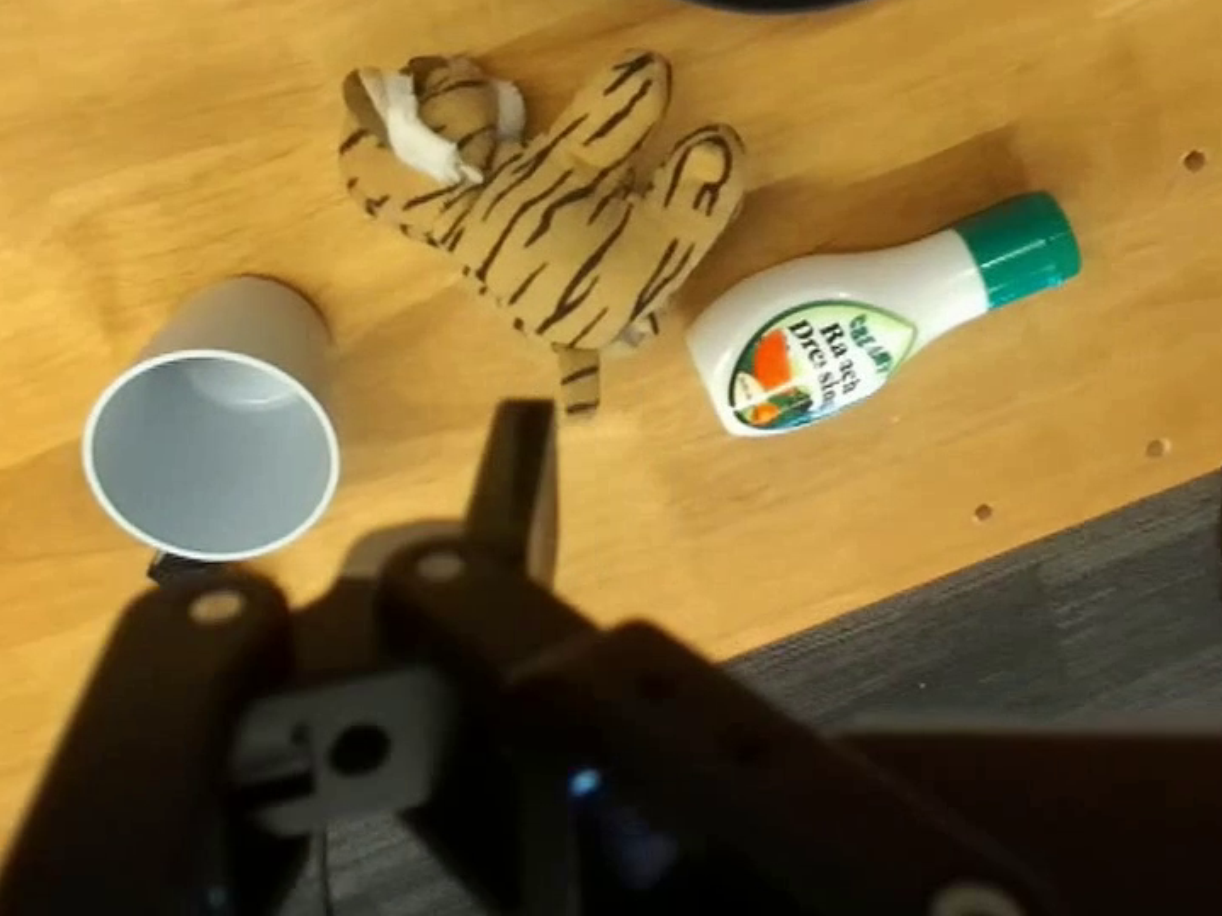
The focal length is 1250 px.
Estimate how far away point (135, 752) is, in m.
0.090
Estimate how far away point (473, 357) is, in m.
0.487
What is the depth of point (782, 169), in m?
0.468
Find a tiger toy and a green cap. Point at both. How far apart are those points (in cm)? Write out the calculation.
Tiger toy: at (577, 238), depth ≈ 39.0 cm
Green cap: at (1023, 247), depth ≈ 45.3 cm
Difference in the image plane ≈ 15.8 cm
Depth difference = 45.3 − 39.0 = 6.3 cm
Straight-line distance = √(difference in the image plane² + depth difference²) = √(15.8² + 6.3²) = 17.0 cm
